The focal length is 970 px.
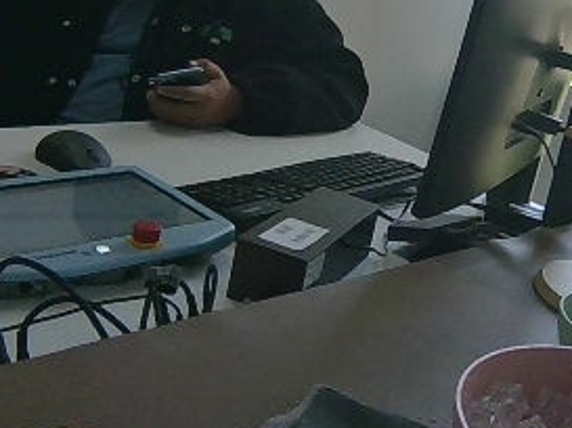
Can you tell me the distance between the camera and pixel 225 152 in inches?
58.06

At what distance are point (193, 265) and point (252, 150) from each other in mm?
467

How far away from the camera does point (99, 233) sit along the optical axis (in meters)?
1.054

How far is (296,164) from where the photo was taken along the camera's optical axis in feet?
4.720

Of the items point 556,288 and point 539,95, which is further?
point 539,95

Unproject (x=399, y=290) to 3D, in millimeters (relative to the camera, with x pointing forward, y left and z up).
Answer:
(879, -102, -69)

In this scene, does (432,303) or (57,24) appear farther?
(57,24)

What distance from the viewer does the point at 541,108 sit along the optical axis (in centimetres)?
119.5

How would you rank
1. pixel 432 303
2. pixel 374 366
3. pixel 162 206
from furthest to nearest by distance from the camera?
pixel 162 206 > pixel 432 303 > pixel 374 366

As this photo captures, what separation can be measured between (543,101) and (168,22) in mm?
753

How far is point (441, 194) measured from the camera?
0.991 m

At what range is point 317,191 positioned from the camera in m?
1.198

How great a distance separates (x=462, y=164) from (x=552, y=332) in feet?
0.763

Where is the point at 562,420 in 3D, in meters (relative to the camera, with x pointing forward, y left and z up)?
(0.584, -0.168, -0.126)

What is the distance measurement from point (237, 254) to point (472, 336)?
0.297 metres

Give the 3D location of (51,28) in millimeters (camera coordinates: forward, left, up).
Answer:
(1711, 394, 316)

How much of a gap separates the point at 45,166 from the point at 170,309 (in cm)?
46.5

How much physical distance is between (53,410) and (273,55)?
1157 millimetres

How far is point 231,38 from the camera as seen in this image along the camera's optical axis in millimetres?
1705

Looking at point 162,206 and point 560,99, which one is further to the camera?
point 560,99

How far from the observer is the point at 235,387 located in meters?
0.681

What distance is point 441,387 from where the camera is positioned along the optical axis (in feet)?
2.391

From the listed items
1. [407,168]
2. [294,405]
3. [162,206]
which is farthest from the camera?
[407,168]
